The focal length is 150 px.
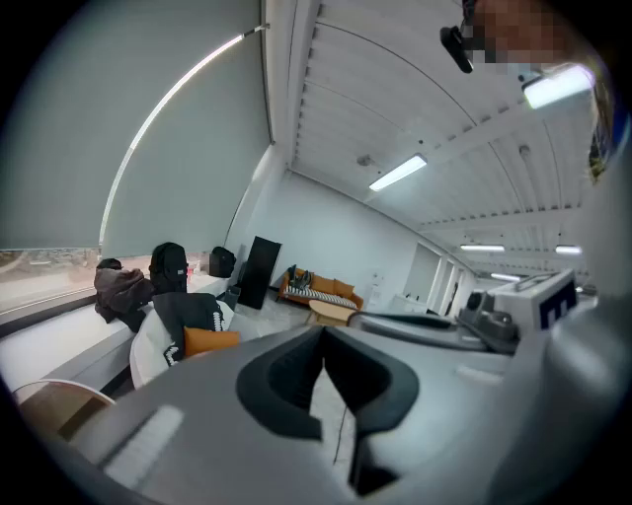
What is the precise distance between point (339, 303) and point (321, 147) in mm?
2936

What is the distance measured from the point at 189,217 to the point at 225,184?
0.594 m

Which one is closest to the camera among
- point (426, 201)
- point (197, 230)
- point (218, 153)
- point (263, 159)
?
point (218, 153)

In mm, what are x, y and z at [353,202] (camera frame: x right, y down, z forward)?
(794, -1230, 3491)

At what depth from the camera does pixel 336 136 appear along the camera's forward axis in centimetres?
196.1

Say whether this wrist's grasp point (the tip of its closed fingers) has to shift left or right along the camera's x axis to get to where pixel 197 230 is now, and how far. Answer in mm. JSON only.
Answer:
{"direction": "left", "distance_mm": 1220}

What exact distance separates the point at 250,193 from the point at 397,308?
170.17 inches

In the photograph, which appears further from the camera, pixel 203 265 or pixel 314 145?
pixel 314 145

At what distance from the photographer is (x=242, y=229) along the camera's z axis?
2036 millimetres

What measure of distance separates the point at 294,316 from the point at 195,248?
1764 millimetres

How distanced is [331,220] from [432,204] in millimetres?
2255

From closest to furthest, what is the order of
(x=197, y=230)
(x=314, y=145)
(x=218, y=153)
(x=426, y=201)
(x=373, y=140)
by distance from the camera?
(x=218, y=153) → (x=197, y=230) → (x=373, y=140) → (x=314, y=145) → (x=426, y=201)

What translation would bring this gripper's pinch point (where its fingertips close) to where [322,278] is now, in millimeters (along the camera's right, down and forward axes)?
(31, 521, 3107)

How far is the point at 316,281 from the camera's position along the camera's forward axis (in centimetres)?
311.9

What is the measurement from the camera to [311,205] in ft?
10.703

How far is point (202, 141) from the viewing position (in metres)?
0.776

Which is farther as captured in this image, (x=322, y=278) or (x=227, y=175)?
(x=322, y=278)

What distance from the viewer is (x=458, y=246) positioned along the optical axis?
3.766m

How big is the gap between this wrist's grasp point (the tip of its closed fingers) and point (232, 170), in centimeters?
189.8

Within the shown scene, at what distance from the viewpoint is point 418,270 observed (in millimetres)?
4042

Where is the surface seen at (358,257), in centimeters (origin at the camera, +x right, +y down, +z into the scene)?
(93.2, 13.1, 354.1)

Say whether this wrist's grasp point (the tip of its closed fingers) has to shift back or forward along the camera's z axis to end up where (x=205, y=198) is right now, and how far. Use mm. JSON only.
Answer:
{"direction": "forward", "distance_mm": 1043}

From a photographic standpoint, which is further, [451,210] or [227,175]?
[451,210]

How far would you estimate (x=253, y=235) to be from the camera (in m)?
2.554

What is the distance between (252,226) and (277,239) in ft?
2.813

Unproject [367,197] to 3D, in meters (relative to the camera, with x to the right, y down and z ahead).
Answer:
(1.117, -1.304, 3.306)

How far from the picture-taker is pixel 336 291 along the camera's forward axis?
3.227m
